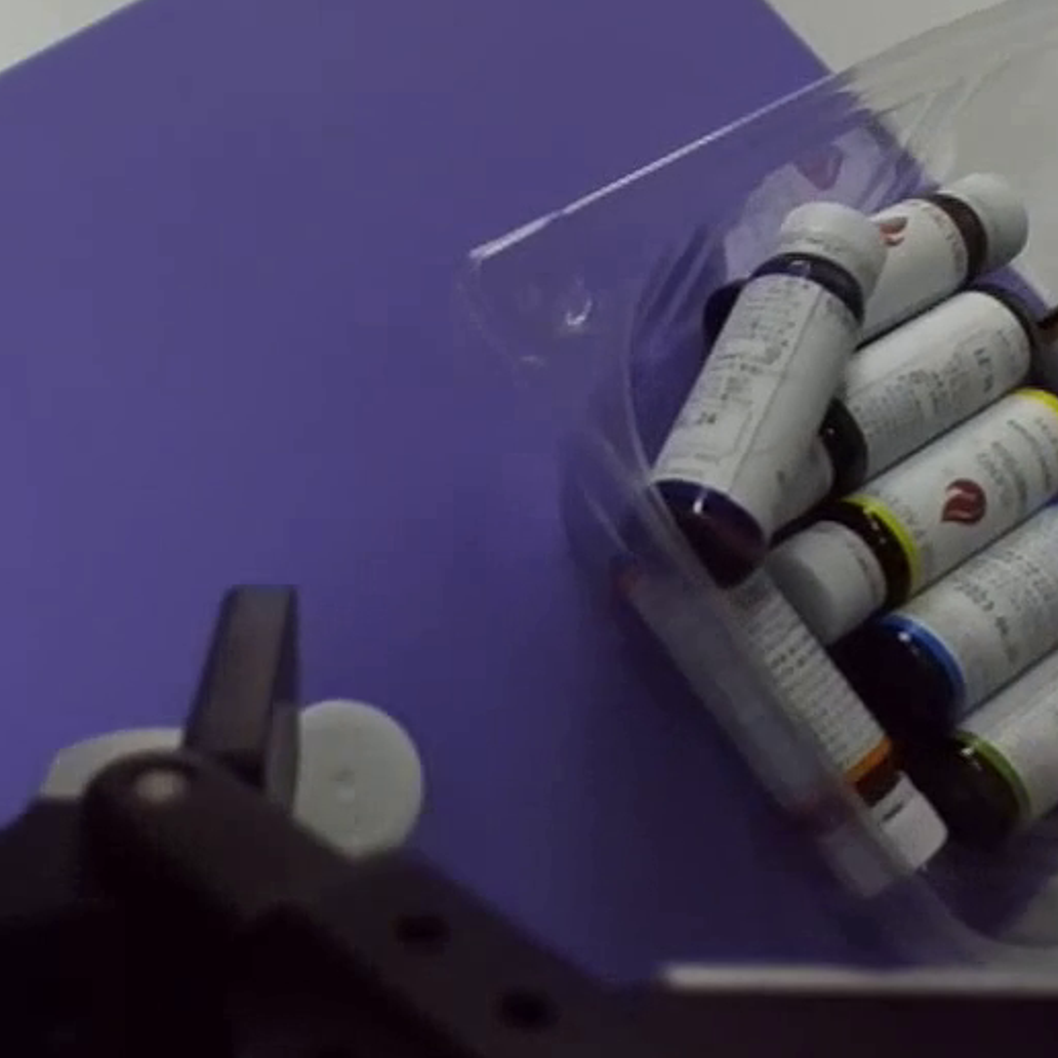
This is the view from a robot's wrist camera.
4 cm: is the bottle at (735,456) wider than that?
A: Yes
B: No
B
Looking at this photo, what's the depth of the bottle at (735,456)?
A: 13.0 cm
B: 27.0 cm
B
